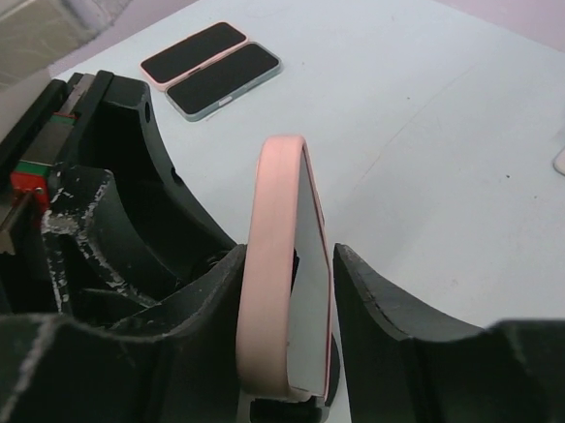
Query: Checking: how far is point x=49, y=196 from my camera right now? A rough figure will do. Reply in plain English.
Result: Relative to the camera, point x=49, y=196 sits at a depth of 10 cm.
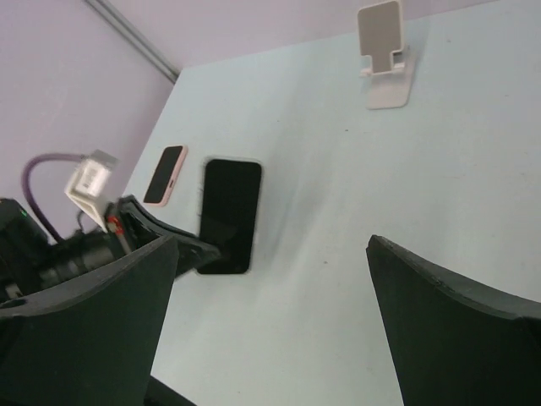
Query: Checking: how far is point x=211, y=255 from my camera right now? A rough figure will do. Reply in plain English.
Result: Relative to the camera, point x=211, y=255 sits at a depth of 39 cm.
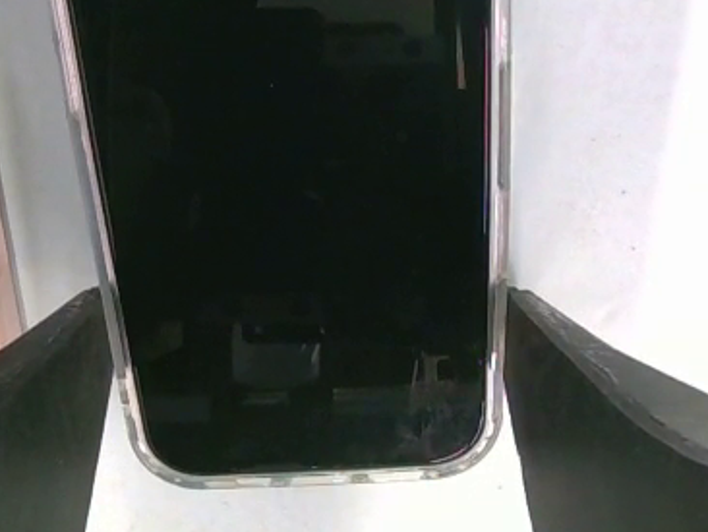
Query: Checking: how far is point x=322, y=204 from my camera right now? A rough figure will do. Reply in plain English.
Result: Relative to the camera, point x=322, y=204 sits at a depth of 13 cm.
